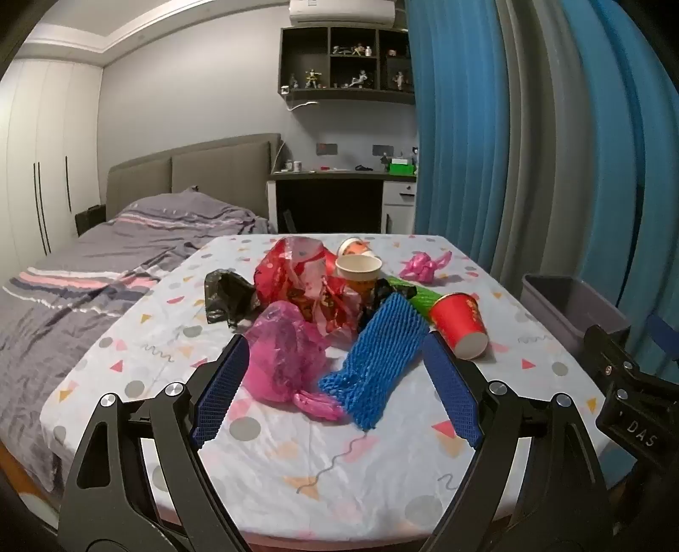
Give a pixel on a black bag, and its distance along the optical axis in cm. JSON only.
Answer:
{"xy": [225, 293], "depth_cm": 32.1}

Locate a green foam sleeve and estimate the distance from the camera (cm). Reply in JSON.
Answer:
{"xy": [418, 295], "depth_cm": 39.8}

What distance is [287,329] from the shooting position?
260 millimetres

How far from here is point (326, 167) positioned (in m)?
1.980

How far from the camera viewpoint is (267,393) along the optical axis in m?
0.230

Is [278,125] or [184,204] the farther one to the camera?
[278,125]

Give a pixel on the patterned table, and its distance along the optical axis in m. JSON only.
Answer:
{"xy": [323, 459], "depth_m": 0.181}

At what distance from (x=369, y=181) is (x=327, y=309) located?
140.1cm

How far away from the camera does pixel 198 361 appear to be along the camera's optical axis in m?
0.289

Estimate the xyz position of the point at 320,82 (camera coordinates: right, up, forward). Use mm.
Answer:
(-118, 1442, 1606)

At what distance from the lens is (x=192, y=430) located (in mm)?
57

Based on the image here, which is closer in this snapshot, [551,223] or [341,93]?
[551,223]

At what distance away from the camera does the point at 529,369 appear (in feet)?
0.867

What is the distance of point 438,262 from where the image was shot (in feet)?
1.641

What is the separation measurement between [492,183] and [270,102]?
1840mm

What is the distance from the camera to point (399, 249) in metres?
0.695

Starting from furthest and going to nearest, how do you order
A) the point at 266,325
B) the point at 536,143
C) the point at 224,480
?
the point at 536,143 > the point at 266,325 > the point at 224,480

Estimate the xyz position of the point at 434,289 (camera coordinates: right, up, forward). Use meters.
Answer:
(0.192, -0.037, 0.480)

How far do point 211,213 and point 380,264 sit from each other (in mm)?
1558

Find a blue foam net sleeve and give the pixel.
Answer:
(376, 361)

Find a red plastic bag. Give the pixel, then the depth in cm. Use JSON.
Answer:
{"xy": [304, 285], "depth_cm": 35.4}

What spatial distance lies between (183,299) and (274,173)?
1.393 meters

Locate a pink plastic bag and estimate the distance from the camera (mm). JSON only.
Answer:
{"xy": [282, 357], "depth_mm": 240}
